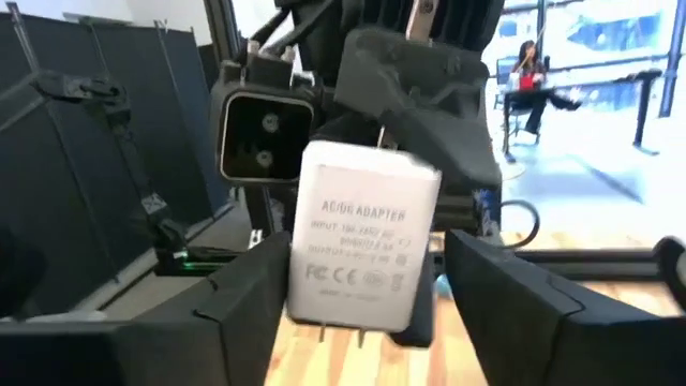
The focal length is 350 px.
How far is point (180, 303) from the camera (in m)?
0.064
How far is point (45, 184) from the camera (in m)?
1.976
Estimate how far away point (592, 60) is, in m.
3.618
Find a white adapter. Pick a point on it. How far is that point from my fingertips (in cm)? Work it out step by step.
Where the fingertips would meet: at (374, 249), depth ≈ 10.9 cm
White adapter: at (368, 189), depth ≈ 9.6 cm
Ahead = object depth - fingertip depth = 9.6 - 10.9 = -1.3 cm
Right of the fingertips ≈ -0.3 cm
Down from the fingertips ≈ -1.9 cm
Distance = √(ahead² + right² + down²) = √((-1.3)² + (-0.3)² + (-1.9)²) = 2.3 cm
